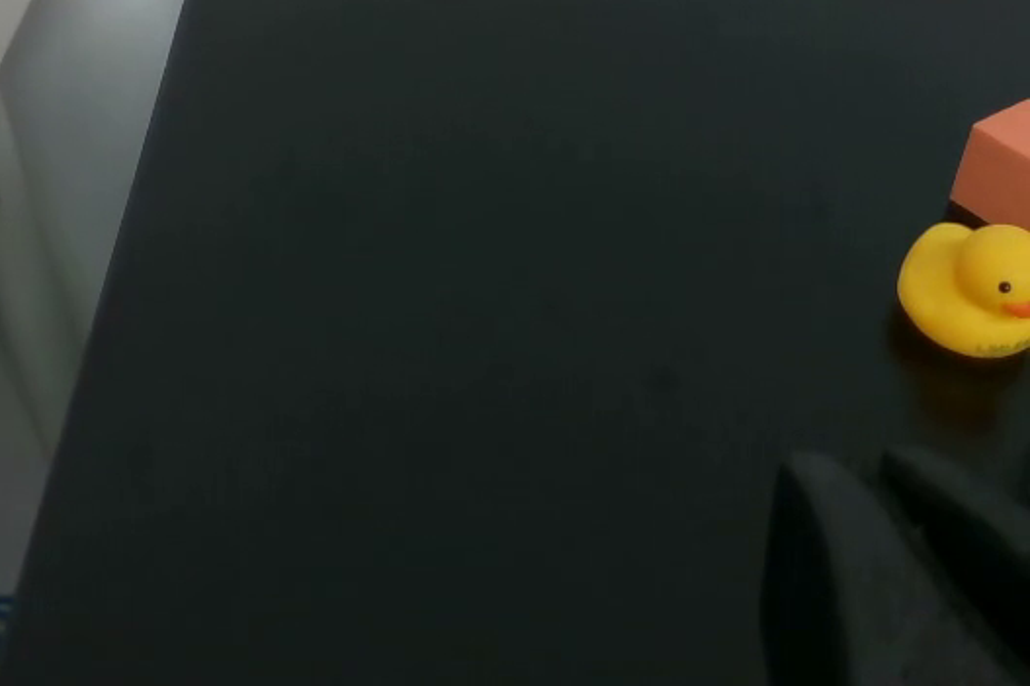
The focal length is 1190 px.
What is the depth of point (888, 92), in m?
0.57
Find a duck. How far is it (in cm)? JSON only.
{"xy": [966, 286], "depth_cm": 42.4}
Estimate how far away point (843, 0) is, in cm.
63.6
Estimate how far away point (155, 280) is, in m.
0.48
